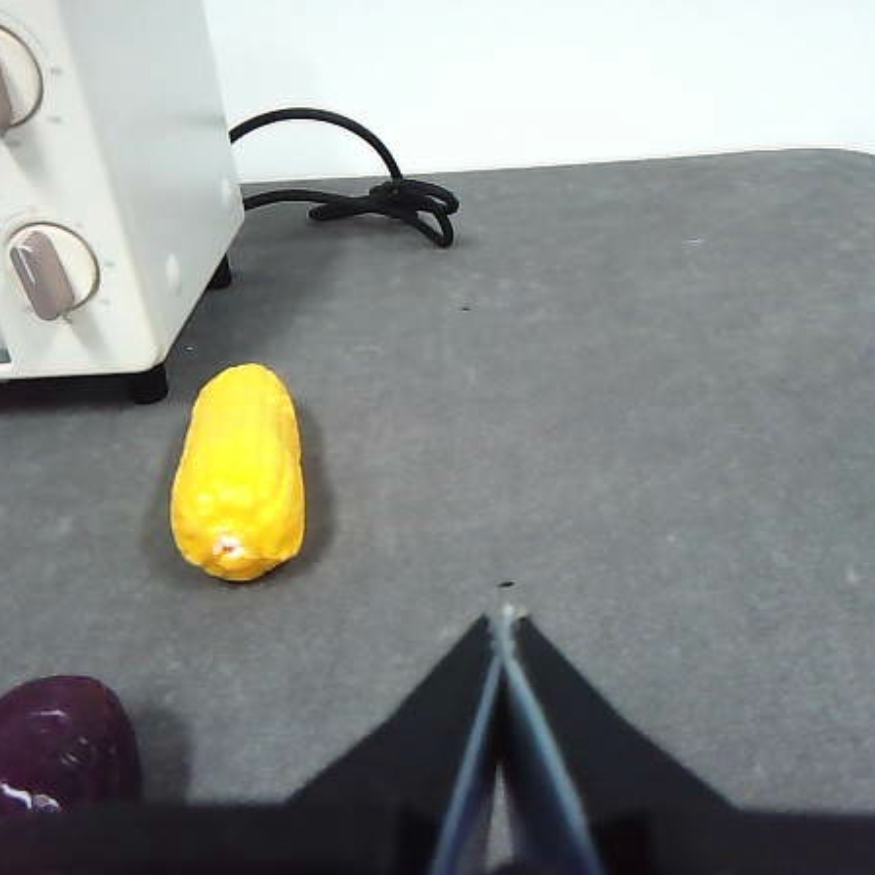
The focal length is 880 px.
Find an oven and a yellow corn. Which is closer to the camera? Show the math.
Oven: at (43, 188), depth: about 34.8 cm
Yellow corn: at (239, 477), depth: about 30.5 cm
Comparison: 30.5 < 34.8
Closer to the camera: yellow corn
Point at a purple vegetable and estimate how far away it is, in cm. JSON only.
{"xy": [24, 760], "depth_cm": 20.4}
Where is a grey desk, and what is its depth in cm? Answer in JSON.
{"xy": [749, 389], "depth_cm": 42.9}
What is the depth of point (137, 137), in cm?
38.5
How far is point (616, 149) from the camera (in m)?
0.765
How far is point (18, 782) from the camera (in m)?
0.200
